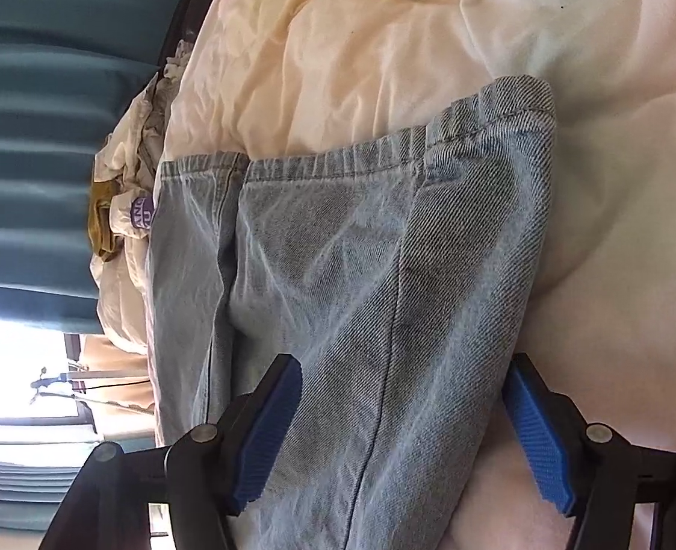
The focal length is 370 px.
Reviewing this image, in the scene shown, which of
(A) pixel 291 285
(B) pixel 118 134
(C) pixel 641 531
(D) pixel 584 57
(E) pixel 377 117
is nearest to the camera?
(C) pixel 641 531

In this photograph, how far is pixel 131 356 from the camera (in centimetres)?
141.0

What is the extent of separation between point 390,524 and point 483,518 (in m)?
0.036

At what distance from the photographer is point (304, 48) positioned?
0.203 m

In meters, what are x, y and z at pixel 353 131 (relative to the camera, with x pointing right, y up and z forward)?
(0.006, 0.072, 0.175)

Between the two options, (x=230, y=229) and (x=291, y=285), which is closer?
(x=291, y=285)

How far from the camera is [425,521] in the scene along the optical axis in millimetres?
112

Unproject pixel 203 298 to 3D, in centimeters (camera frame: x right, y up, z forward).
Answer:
(-11.9, -2.1, 30.8)

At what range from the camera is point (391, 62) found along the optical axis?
0.153 m

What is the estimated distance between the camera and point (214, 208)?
0.259 meters

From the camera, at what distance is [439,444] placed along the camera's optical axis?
0.107 metres

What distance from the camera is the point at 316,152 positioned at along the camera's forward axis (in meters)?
0.203

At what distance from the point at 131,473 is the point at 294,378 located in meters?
0.060

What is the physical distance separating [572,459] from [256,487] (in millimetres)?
73

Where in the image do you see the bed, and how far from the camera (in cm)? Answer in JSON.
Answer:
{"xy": [661, 129], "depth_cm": 6.8}

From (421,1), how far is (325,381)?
185 mm

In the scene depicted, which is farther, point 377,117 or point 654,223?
point 377,117

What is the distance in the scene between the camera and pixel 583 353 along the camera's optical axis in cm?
9.2
